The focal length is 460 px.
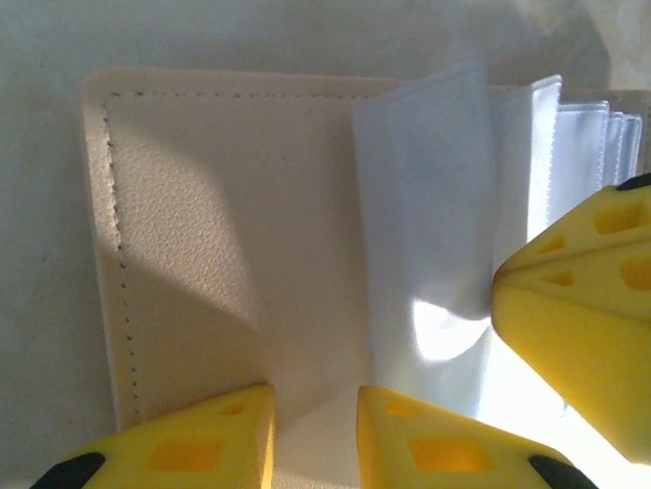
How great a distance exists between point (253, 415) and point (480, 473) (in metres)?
0.036

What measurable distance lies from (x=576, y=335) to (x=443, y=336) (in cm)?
2.9

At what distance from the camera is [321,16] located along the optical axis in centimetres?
8.9

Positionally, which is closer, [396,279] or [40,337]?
[40,337]

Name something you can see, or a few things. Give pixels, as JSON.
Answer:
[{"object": "clear sleeves", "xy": [424, 213]}]

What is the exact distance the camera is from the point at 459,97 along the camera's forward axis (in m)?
0.098

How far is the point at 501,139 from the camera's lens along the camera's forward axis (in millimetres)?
108

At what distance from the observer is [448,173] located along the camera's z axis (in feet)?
0.321

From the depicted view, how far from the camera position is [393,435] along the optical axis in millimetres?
71

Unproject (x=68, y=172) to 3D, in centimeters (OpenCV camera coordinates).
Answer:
(-4.1, -1.1, 7.1)

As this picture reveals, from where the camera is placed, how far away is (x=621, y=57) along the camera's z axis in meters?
0.140

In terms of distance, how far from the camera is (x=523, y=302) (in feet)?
0.304

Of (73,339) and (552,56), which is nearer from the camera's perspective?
(73,339)

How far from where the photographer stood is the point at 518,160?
0.110 meters

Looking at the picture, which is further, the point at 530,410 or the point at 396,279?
the point at 530,410

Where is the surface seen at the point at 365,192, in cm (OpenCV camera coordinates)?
(0.8, -1.0, 9.3)

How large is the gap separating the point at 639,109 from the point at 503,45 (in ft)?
0.216

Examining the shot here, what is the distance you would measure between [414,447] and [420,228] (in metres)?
0.044
